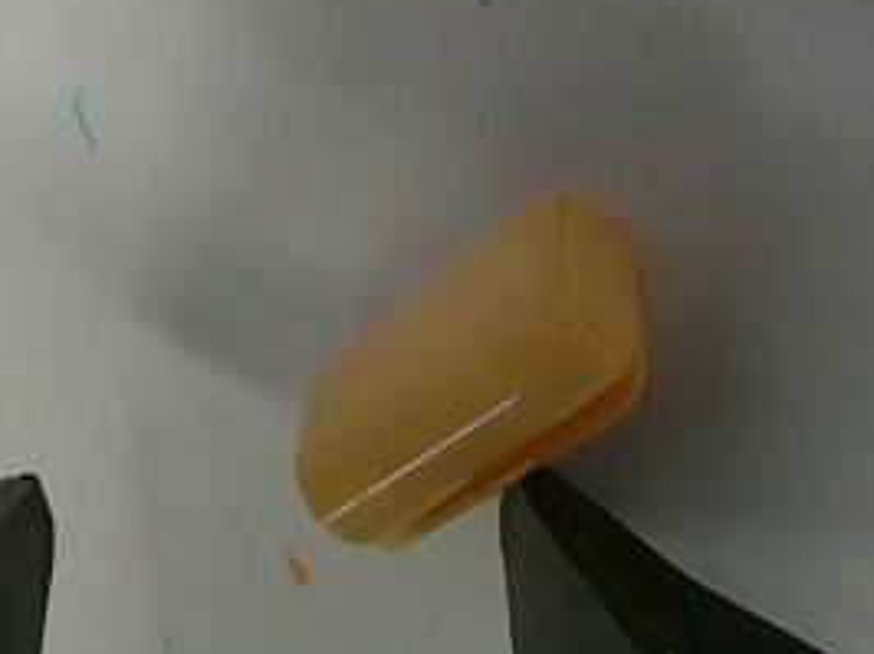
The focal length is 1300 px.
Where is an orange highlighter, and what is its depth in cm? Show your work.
Position in the image: (507, 363)
Edges: (316, 515), (636, 262)
Size in pixels = sqrt((636 - 316)^2 + (515 - 262)^2) = 408 px
Actual size ≈ 4.3 cm
Distance = focal length * actual size / size in pixels = 1300 * 4.3 / 408 = 13.7 cm
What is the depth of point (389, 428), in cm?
13.5
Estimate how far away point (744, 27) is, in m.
0.121
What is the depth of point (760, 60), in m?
0.121
